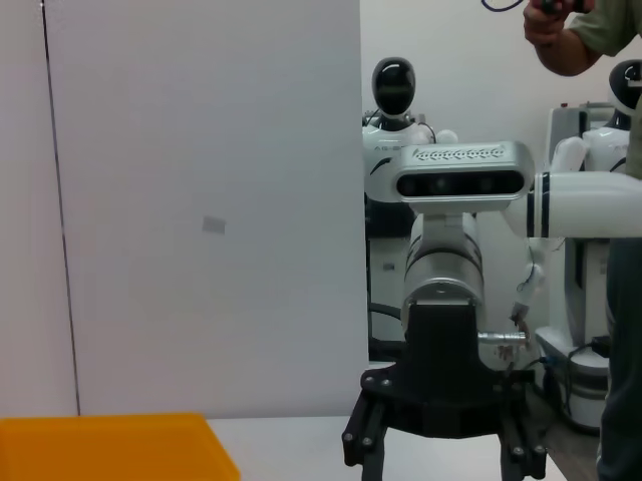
Query: Along the optical axis, what's the offset from pixel column 39, row 189 to pixel column 623, row 77 (feet)? A rough figure will do.
Result: About 5 feet.
